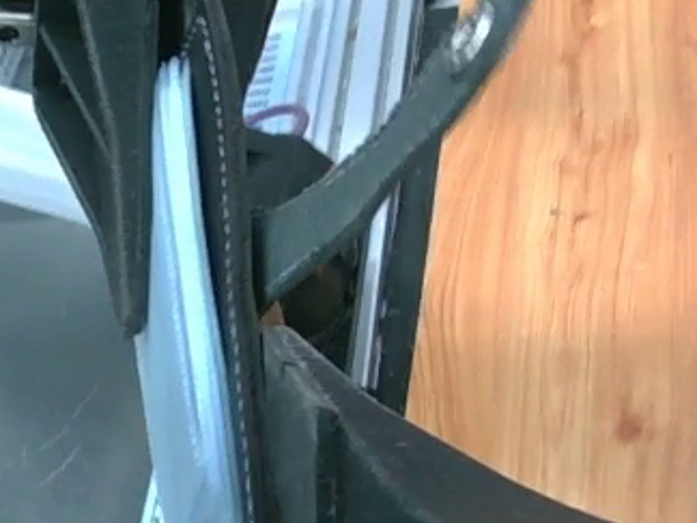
closer to camera (the point at (652, 442) vs the point at (358, 257)) ... the point at (652, 442)
further back: the point at (549, 293) or the point at (392, 46) ... the point at (392, 46)
camera depth of the point at (136, 104) ... 7.3 inches
depth of the point at (685, 321) ... 21.2 inches
camera-to-point at (422, 399) distance ... 21.9 inches
